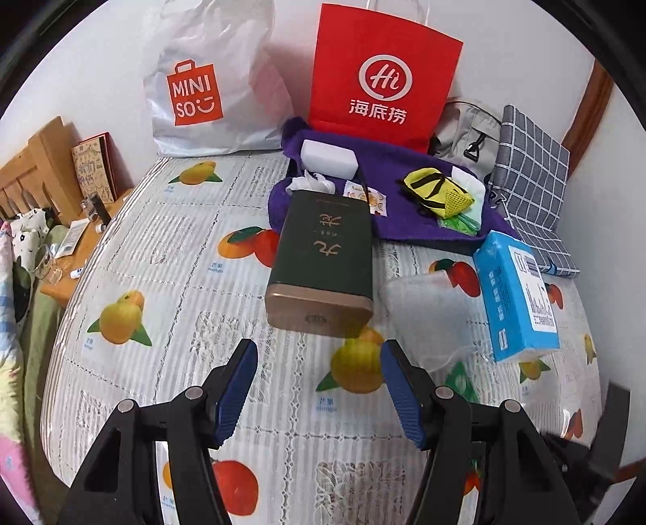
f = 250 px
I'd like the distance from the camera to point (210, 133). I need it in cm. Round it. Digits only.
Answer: 30
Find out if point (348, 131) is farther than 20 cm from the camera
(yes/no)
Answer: Yes
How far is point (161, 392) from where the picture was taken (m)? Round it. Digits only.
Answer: 0.17
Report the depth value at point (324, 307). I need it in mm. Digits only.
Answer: 178
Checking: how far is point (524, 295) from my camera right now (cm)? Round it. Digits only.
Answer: 21
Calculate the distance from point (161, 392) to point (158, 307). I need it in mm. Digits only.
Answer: 86
